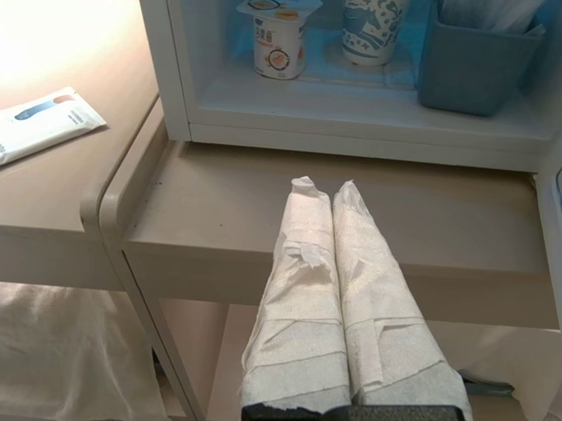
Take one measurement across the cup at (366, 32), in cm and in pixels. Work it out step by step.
Real size ≈ 5.4 cm
Opposite edges: (342, 32), (398, 32)
Apparent size = 398 − 342 = 56 px
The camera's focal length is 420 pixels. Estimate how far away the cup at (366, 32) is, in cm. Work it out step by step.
Distance = focal length × real size / apparent size = 420 × 5.4 / 56 = 40.5 cm
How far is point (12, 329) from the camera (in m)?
0.692
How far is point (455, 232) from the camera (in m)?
0.360
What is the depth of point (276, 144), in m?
0.399
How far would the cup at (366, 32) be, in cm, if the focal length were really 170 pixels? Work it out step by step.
Distance = focal length × real size / apparent size = 170 × 5.4 / 56 = 16.4 cm
